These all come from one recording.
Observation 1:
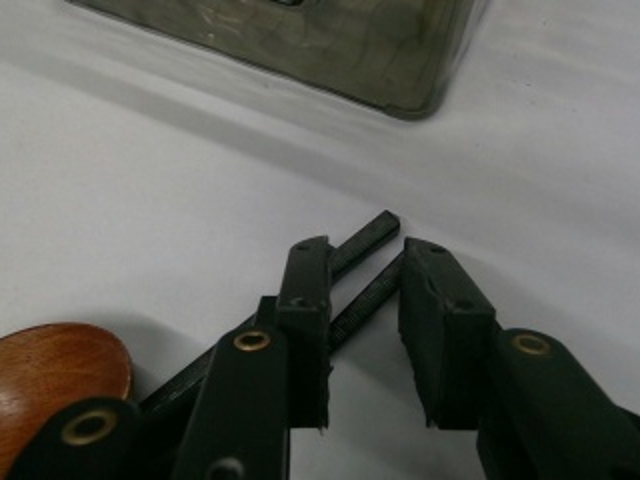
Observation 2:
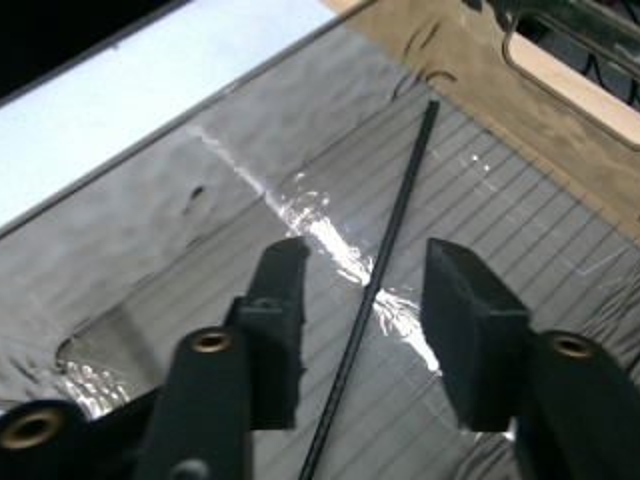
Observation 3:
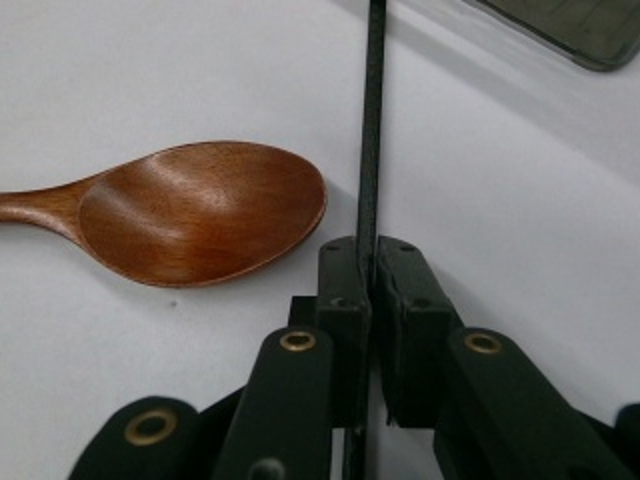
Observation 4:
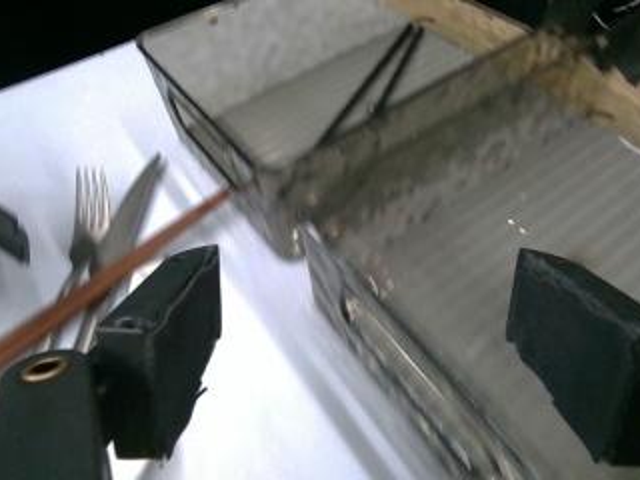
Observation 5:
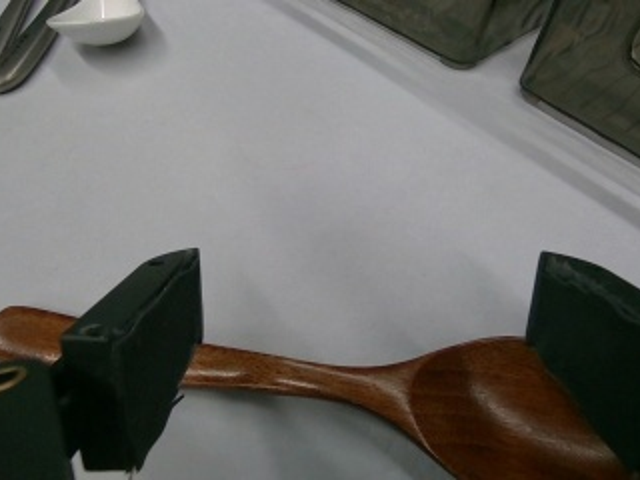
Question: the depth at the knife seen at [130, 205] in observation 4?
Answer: 28.5cm.

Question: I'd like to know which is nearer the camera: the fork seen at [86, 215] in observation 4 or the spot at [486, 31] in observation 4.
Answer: The fork seen at [86, 215] in observation 4.

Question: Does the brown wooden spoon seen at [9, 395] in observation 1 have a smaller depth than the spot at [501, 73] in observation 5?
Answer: Yes.

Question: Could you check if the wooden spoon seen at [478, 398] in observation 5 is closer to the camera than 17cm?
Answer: Yes.

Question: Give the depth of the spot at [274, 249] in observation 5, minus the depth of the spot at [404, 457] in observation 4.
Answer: -4.5cm.

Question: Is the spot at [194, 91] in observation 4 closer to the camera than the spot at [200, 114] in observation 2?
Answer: No.

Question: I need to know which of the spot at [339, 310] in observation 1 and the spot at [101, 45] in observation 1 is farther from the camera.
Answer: The spot at [101, 45] in observation 1.

